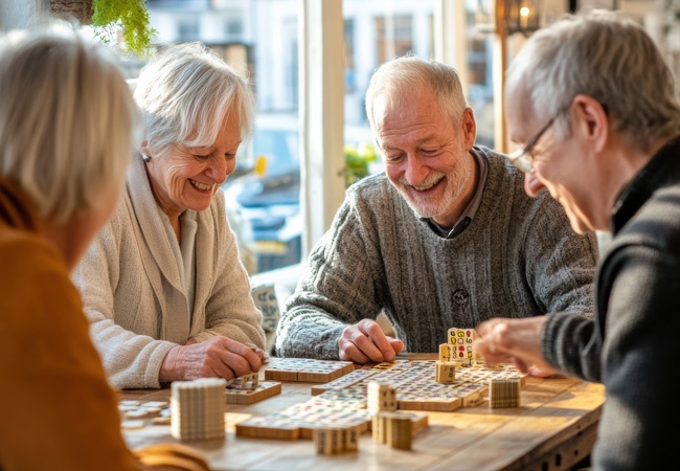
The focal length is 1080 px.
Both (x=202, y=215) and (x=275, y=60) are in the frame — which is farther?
(x=275, y=60)

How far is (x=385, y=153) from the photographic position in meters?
3.33

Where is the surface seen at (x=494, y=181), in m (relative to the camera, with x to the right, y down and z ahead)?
(0.49, -0.17, 3.39)

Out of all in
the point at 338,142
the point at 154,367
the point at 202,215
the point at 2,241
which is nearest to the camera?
the point at 2,241

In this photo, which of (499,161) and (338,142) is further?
(338,142)

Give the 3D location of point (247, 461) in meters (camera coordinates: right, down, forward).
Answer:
(-0.18, 0.43, 2.04)

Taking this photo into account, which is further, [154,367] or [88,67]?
[154,367]

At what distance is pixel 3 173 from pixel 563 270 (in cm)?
191

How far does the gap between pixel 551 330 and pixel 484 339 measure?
0.17 metres

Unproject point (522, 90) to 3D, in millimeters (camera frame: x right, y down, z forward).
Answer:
(371, -295, 2189)

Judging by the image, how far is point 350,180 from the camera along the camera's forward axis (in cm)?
524

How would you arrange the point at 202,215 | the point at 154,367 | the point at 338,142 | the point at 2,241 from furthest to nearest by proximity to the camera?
1. the point at 338,142
2. the point at 202,215
3. the point at 154,367
4. the point at 2,241

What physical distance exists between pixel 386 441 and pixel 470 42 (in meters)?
5.22

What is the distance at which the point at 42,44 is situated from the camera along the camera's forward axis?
1.76m

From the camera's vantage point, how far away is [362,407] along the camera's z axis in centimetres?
241

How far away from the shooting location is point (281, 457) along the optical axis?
6.77ft

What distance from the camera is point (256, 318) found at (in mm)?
3285

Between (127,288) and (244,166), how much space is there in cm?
241

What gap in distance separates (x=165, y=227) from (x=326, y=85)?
2.12m

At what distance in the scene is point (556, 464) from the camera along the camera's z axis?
7.47 ft

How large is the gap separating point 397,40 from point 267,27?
1.33 metres

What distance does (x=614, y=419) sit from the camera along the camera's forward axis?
1.83 m

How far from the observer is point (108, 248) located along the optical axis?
294 centimetres
